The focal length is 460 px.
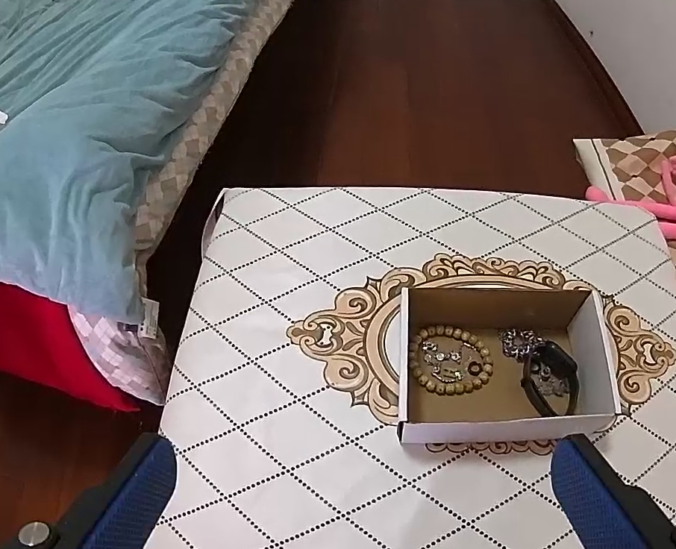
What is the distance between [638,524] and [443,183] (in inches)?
47.46

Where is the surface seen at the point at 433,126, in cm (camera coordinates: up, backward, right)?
(46.2, -135.1, 29.2)

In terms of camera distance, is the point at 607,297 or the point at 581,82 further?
the point at 581,82

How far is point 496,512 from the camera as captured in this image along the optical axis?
1.105 feet

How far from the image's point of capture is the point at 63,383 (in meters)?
0.656

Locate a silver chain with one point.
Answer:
(519, 343)

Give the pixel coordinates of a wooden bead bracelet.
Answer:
(450, 359)

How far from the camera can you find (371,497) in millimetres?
358

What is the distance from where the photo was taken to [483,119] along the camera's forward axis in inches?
53.52

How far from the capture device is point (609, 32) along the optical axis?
1279 mm

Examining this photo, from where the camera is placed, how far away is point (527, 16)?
1.831 metres

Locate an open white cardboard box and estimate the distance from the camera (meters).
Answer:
[507,428], 0.330 meters

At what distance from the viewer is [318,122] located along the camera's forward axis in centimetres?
140.0

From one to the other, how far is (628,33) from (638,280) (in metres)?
1.238

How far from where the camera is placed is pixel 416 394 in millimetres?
406

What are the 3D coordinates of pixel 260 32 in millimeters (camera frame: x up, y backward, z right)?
(552, -932, -180)

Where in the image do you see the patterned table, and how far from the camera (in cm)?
(326, 528), 34.5 cm

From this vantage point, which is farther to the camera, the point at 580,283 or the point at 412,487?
the point at 580,283

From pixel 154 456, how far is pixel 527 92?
5.474 feet

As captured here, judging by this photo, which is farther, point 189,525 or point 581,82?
point 581,82

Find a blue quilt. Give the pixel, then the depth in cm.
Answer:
(60,96), 49.4 cm

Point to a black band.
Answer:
(550, 386)

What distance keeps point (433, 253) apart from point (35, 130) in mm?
498
